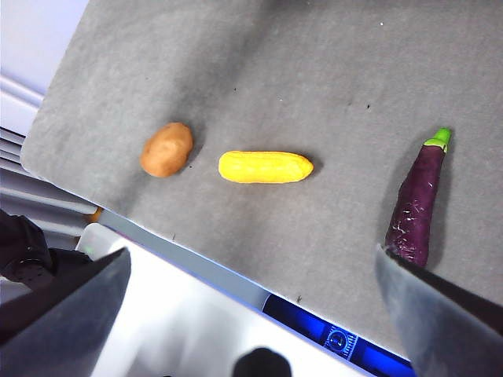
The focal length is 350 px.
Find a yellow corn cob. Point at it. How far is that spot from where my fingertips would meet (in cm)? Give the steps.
Where the fingertips would meet: pixel (260, 272), depth ≈ 12.3 cm
Yellow corn cob: pixel (240, 166), depth ≈ 46.2 cm
Ahead = object depth - fingertip depth = 46.2 - 12.3 = 33.9 cm
Right of the fingertips ≈ -2.4 cm
Down from the fingertips ≈ -5.7 cm
Total distance = sqrt(ahead^2 + right^2 + down^2) = sqrt(33.9^2 + (-2.4)^2 + (-5.7)^2) = 34.5 cm
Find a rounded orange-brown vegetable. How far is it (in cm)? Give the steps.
Location: (167, 149)
Edges: (146, 171), (189, 128)
Apparent size = sqrt((189 - 146)^2 + (171 - 128)^2) = 61 px
True size ≈ 9.3 cm
Distance = focal length * true size / apparent size = 350 * 9.3 / 61 = 53.4 cm
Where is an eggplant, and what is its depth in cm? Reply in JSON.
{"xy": [407, 236], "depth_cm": 34.2}
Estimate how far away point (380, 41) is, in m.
0.46
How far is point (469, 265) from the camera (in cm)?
34.7
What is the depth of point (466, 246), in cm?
35.2
